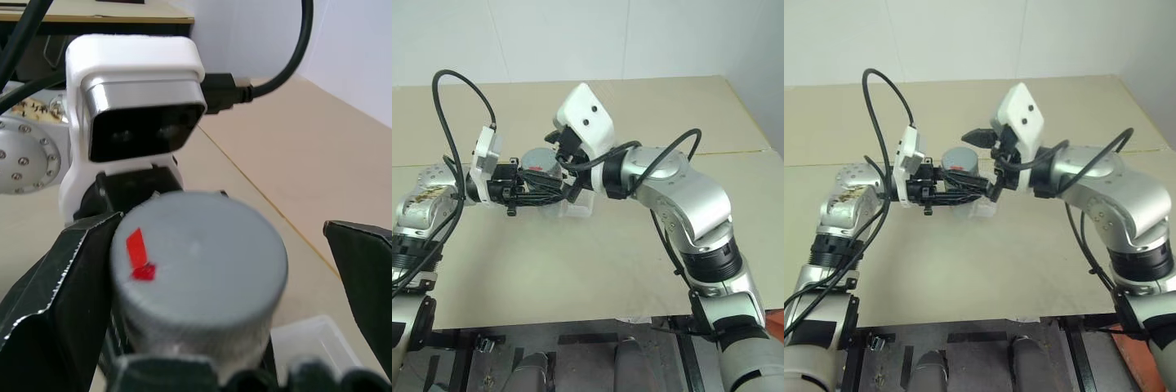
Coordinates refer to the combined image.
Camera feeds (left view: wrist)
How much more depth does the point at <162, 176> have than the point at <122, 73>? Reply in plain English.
It's 0.041 metres farther away.
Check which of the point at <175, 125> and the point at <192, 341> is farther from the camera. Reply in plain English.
My answer is the point at <175, 125>.
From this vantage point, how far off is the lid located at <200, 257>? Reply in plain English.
0.080 metres.
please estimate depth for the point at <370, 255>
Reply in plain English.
0.077 metres from the camera.
